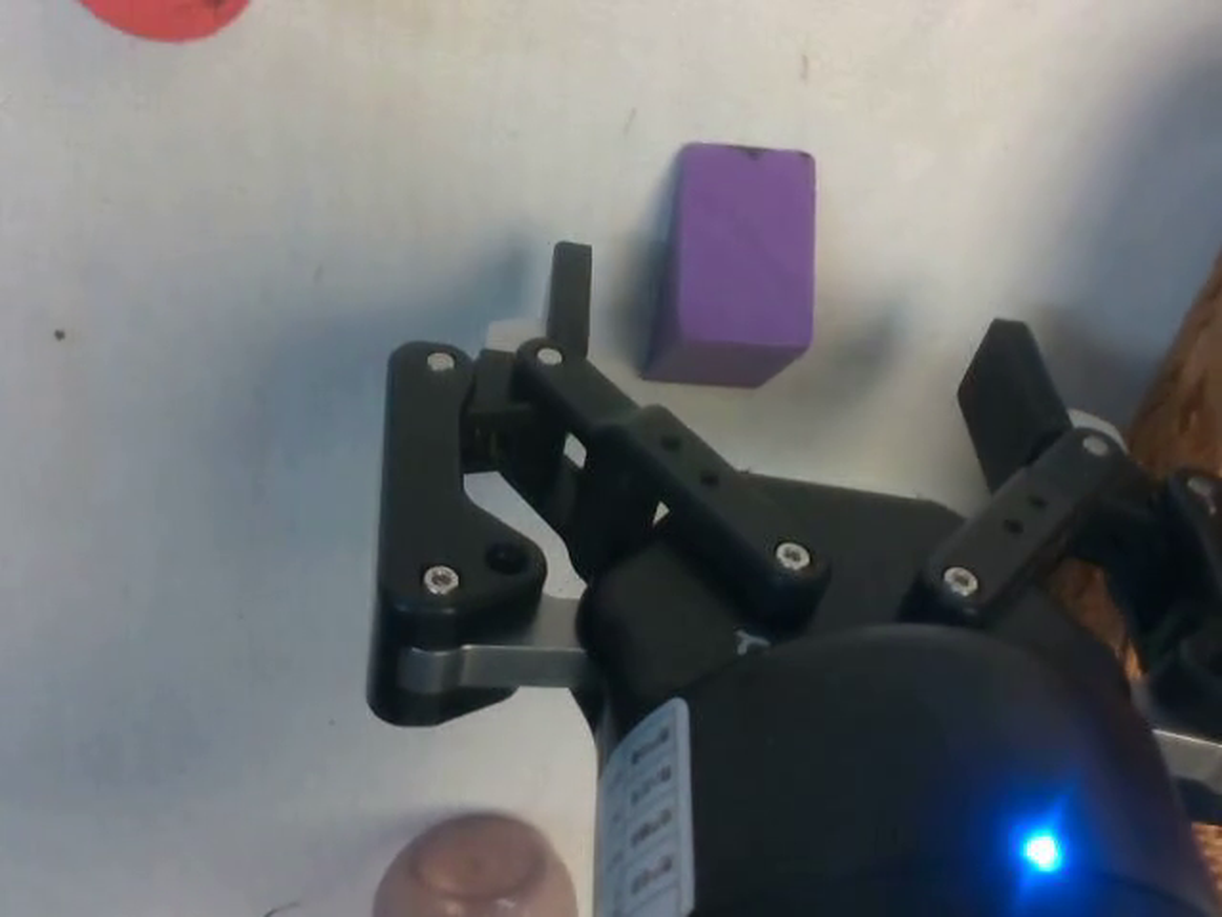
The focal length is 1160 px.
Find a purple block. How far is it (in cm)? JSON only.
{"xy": [736, 310], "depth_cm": 23.9}
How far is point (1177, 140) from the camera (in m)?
0.254
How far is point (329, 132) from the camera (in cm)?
23.6
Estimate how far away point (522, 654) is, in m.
0.146
